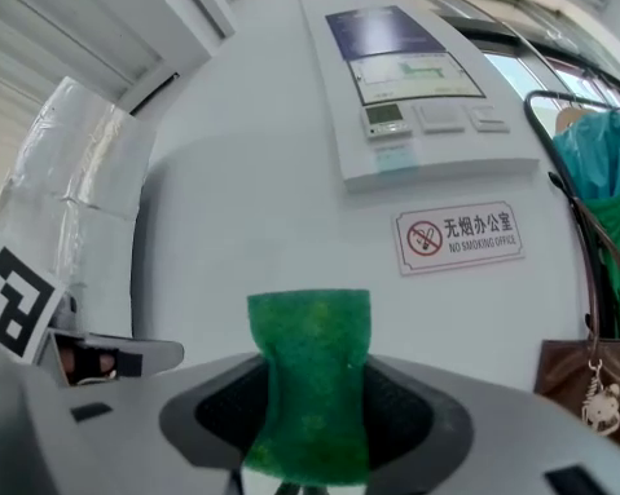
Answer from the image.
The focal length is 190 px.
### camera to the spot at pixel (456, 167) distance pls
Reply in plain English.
Roughly 11.8 inches from the viewpoint.

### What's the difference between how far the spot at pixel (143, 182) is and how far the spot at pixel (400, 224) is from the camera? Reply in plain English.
Estimated 5.2 inches.

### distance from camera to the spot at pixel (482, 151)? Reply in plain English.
Somewhere near 10.8 inches.

